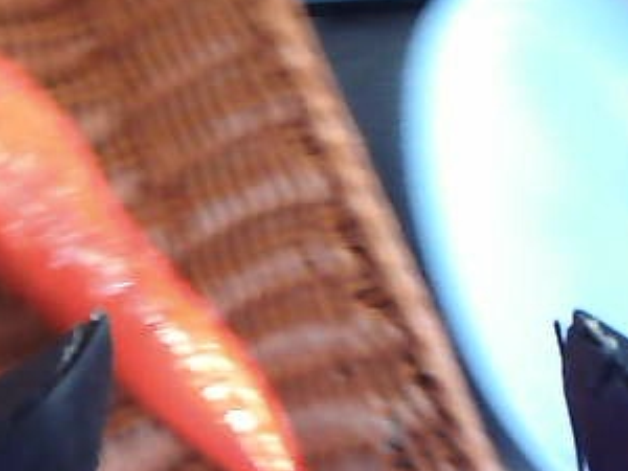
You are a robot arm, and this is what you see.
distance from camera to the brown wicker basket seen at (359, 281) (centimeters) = 24.9
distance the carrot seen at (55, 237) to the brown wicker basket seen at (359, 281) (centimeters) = 7.7
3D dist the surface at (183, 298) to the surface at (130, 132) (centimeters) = 6.1
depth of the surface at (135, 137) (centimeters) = 27.4
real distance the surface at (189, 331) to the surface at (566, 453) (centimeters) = 18.2
